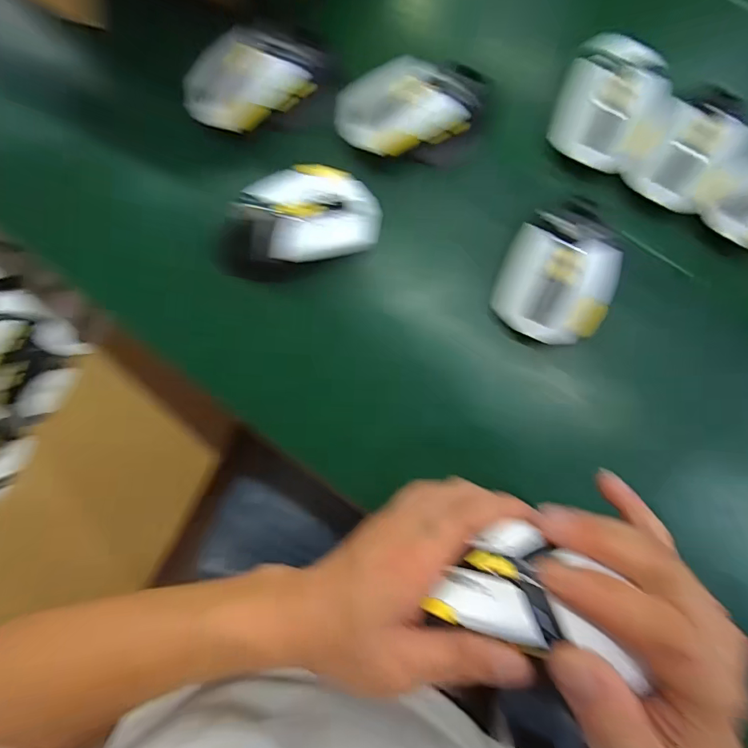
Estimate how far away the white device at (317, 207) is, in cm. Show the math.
Opposite edges: (237, 213), (381, 213)
True span ~ 10.9 cm
Span in the image = 381 - 237 = 144 px
Focal length ~ 440 px
Distance from the camera = focal length * true span / span in the image = 440 * 10.9 / 144 = 33.3 cm
